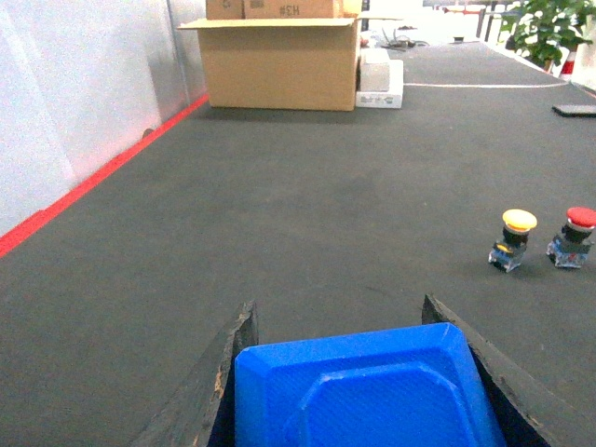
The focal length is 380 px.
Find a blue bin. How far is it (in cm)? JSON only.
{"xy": [396, 386], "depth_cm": 6.2}
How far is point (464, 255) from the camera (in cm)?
54.0
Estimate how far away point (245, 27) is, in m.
0.98
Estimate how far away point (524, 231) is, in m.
0.47
